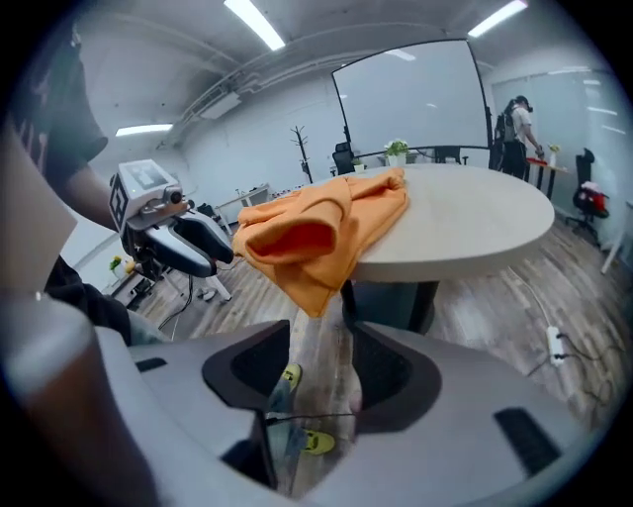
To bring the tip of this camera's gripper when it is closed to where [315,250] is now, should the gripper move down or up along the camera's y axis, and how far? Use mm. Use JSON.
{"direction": "up", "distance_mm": 52}

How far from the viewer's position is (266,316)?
107.2 cm

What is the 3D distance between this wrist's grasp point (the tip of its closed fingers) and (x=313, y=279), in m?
0.040

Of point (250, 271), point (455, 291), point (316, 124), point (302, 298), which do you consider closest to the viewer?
point (302, 298)

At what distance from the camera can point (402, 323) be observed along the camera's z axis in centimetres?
71.0

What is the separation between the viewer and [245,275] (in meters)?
1.640

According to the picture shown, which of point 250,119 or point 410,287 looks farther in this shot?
point 250,119

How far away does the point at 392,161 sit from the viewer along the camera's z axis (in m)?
0.648

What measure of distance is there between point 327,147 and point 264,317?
10.495 feet

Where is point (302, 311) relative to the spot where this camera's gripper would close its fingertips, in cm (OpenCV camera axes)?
(-14.0, 40.2, 92.9)

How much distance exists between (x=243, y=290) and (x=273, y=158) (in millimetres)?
3028

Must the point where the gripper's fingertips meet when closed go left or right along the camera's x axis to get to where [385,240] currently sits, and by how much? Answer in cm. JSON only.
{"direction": "right", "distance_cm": 7.5}

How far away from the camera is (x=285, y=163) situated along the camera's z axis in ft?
10.084

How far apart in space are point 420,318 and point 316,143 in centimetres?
339.0

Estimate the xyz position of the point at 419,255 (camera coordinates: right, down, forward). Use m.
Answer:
(0.087, 0.006, 0.119)

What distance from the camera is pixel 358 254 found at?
0.437 feet

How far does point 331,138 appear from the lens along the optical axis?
2.642m

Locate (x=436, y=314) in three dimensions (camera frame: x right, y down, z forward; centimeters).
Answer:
(66.7, 38.0, 70.2)

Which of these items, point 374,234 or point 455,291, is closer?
point 374,234

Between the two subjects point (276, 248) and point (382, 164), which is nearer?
point (276, 248)

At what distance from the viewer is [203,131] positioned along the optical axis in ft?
9.179

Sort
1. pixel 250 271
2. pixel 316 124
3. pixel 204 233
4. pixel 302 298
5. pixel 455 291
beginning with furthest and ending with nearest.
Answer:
pixel 316 124 → pixel 250 271 → pixel 455 291 → pixel 204 233 → pixel 302 298

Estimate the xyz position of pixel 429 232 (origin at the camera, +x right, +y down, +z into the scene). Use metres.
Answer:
(0.120, -0.019, 0.145)

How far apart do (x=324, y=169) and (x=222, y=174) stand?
287.5 cm

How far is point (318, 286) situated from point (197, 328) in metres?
1.667

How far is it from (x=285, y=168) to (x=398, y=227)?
3.603 meters

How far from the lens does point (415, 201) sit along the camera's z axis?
8.98 inches
